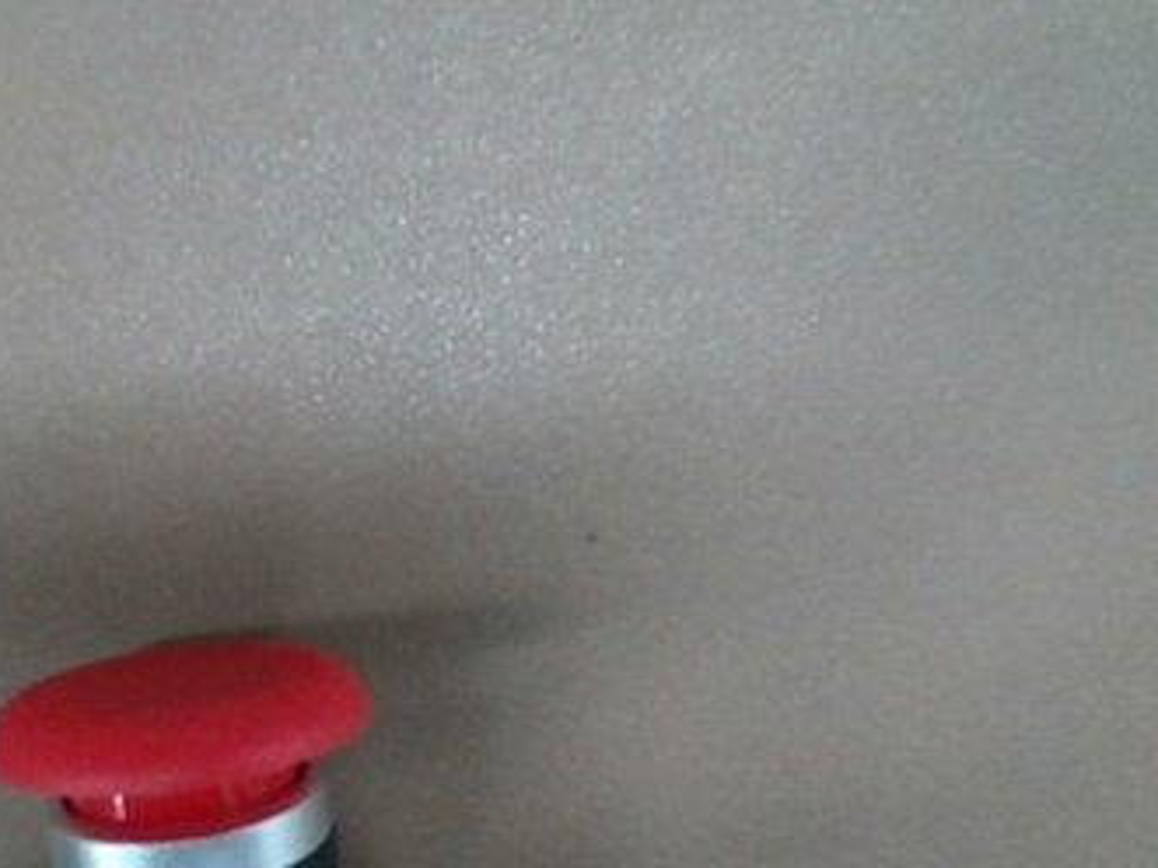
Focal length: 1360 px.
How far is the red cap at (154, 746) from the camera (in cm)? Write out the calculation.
Physical span ≈ 3.9 cm
Edge pixels: (9, 783), (366, 694)
Span in the image = √((366 - 9)² + (783 - 694)²) = 368 px
Distance = focal length · physical span / span in the image = 1360 · 3.9 / 368 = 14.4 cm
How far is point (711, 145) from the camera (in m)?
0.151
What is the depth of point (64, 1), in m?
0.145
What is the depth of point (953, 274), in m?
0.154
